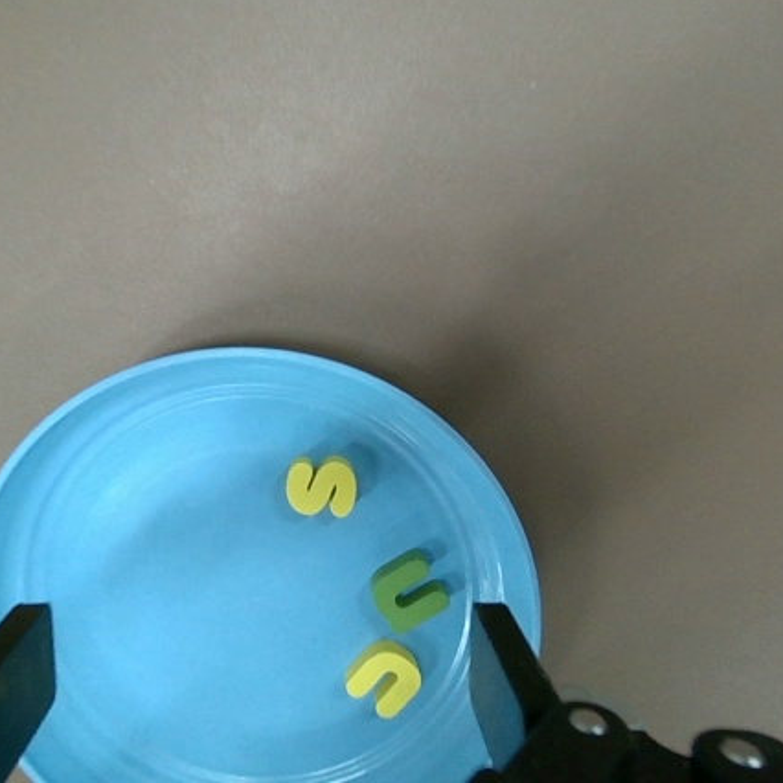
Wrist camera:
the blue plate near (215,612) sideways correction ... left: 2.4 cm
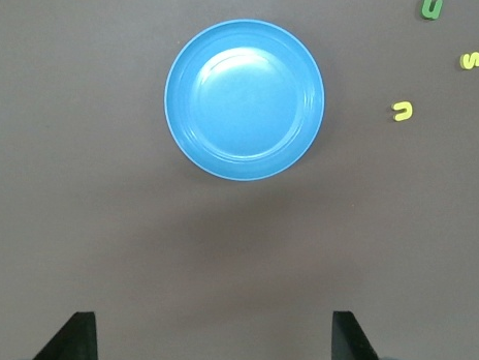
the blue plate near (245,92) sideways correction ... right: 1.5 cm
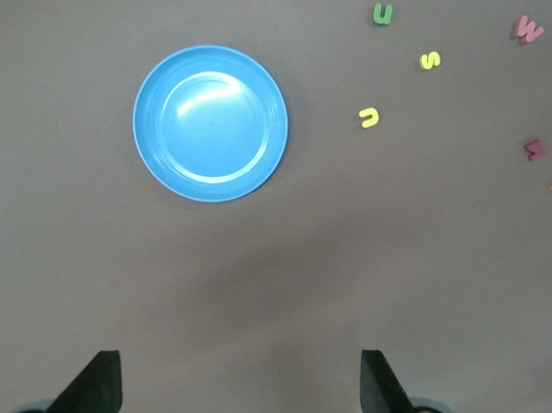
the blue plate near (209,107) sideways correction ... left: 6.7 cm
